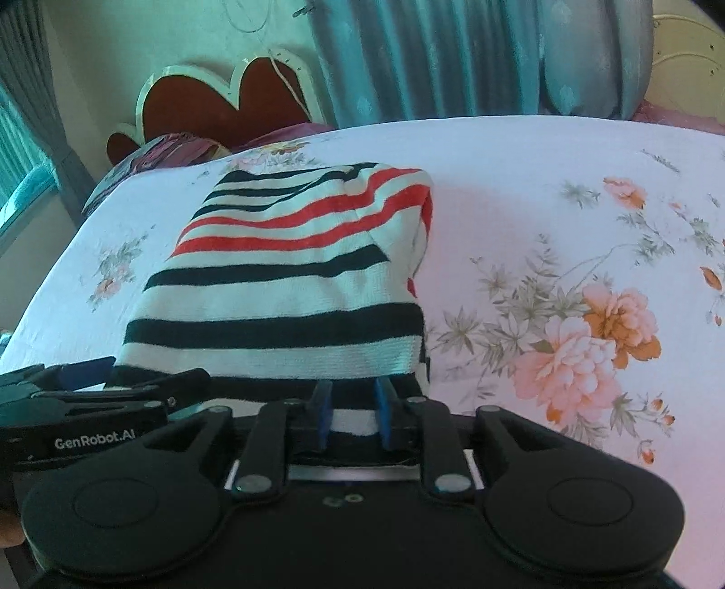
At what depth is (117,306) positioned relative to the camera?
303mm

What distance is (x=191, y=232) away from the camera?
0.284 metres

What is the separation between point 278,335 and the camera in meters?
0.193

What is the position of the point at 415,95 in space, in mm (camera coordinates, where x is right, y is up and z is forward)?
(245, 884, 1185)

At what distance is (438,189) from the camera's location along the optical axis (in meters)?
0.293

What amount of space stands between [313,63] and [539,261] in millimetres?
1438

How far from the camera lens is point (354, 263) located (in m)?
0.215

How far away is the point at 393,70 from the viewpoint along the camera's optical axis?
112.8cm

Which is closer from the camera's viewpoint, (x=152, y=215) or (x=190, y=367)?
(x=190, y=367)

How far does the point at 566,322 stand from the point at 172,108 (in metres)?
1.883

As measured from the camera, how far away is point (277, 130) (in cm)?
140.1

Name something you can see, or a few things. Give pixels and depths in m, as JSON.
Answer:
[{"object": "headboard", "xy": [236, 100], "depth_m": 1.302}]

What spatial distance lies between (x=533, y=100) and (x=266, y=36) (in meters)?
1.176

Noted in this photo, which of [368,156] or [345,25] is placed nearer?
[368,156]

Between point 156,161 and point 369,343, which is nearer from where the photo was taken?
point 369,343

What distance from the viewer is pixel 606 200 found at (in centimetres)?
23.5

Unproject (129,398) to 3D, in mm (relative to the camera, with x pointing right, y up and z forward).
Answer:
(-112, -44, 135)

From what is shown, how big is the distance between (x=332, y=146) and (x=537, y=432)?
0.429 metres
